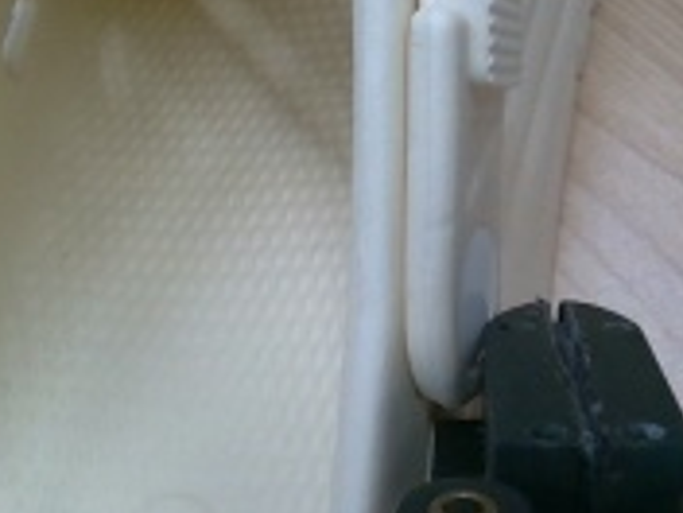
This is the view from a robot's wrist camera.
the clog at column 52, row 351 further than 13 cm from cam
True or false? true
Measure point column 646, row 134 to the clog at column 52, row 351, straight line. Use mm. ~122 mm
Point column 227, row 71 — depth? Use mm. ~188 mm
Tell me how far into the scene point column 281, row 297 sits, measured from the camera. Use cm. ~17 cm
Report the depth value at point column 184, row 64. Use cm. ~19 cm
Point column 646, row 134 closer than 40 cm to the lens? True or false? true
